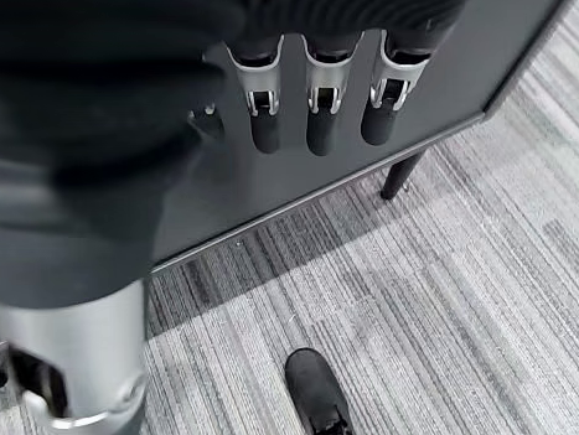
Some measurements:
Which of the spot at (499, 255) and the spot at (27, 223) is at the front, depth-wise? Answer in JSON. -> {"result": "spot at (27, 223)"}
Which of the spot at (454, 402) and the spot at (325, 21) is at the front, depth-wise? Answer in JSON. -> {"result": "spot at (325, 21)"}
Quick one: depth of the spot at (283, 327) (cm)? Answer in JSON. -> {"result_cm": 57.2}
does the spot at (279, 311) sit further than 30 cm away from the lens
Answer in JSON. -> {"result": true}
